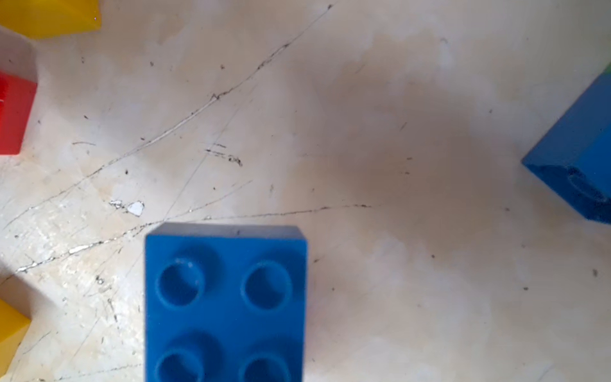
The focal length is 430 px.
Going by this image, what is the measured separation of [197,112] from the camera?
175mm

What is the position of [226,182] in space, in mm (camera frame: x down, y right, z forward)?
(-3, -34, 178)

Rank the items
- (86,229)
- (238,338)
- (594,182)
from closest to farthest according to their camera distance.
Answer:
(238,338), (594,182), (86,229)

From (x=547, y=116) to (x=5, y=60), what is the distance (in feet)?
0.72

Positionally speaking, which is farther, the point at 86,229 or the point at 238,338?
the point at 86,229

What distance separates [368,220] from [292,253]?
4.09 inches

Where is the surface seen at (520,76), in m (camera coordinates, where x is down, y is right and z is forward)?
(-0.039, 0.075, 0.183)

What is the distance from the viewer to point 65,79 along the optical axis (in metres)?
0.17

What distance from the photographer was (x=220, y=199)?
0.18m

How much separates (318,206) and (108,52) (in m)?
0.11

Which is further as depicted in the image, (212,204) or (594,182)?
(212,204)

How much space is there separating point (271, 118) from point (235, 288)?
0.11m

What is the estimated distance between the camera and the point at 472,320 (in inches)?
7.41

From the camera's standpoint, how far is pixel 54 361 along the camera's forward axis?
17.8cm

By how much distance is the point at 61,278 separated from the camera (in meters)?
0.18

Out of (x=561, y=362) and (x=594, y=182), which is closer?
(x=594, y=182)

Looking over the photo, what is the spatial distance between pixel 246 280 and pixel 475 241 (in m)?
0.13

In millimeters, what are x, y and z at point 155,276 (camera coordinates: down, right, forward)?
(15, -29, 78)

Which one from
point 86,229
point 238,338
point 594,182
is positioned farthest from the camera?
point 86,229

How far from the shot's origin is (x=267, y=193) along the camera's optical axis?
0.18 metres

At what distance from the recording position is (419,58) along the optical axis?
18.0cm

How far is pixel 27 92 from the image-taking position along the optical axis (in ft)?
0.54

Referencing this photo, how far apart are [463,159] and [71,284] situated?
171 millimetres
